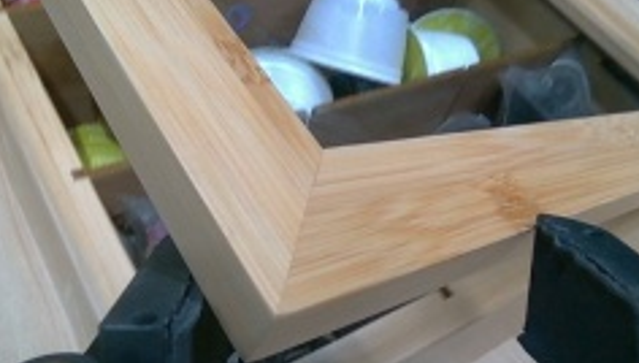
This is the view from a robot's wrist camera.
Need depth of the spot at pixel (610, 334) from the camera. Use a full sentence.
The camera is separated from the spot at pixel (610, 334) by 7.5 cm.
In this image, which is closer: the spot at pixel (188, 125) or the spot at pixel (20, 209)? Use a full sentence.
Between the spot at pixel (188, 125) and the spot at pixel (20, 209), the one closer to the camera is the spot at pixel (188, 125).
Compare the depth of the spot at pixel (334, 71) and the spot at pixel (261, 239); which is closer to the camera? Use a full sentence.
Looking at the spot at pixel (334, 71) and the spot at pixel (261, 239), the camera sits closer to the spot at pixel (261, 239).
What is the distance between the spot at pixel (551, 350) and the spot at pixel (188, 125), measured point to point? Use a full sentence.
Going straight from the spot at pixel (551, 350) to the spot at pixel (188, 125) covers 6.5 cm.
What's the depth to the spot at pixel (356, 155)? Use a full sentence.
Measured from the camera, the spot at pixel (356, 155) is 9.7 cm away.
How far from the spot at pixel (20, 209) is the spot at pixel (261, 239)? Use a full sentence.
A string stretched from the spot at pixel (261, 239) to the spot at pixel (20, 209) would measure 17.7 cm.
Please tell me the depth of the spot at pixel (551, 350) as seen from the camera. Use a full sentence.
Relative to the camera, the spot at pixel (551, 350) sits at a depth of 8.9 cm.
